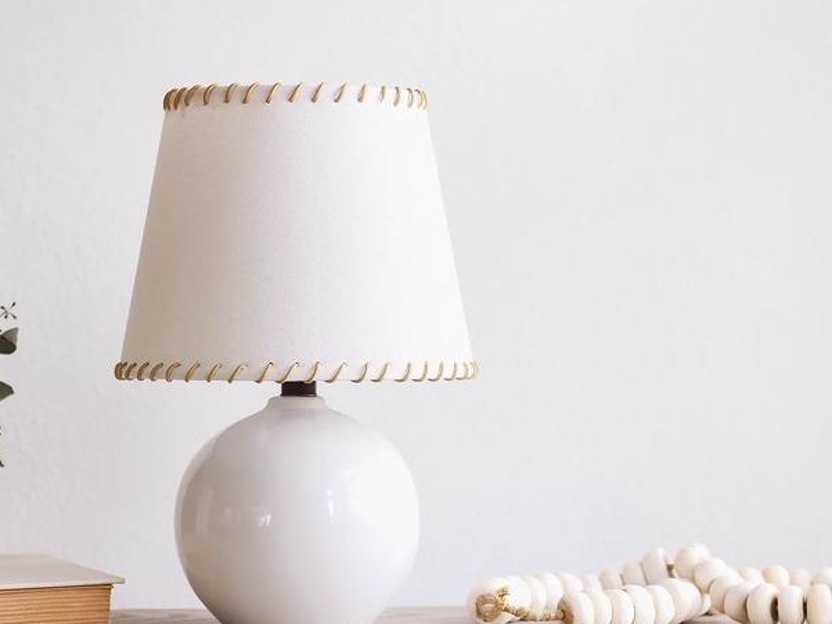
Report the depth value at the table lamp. 1.132 m from the camera.
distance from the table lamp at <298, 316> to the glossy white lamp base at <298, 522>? About 0.115 m.
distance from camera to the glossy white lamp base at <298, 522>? It's about 1.157 m away.
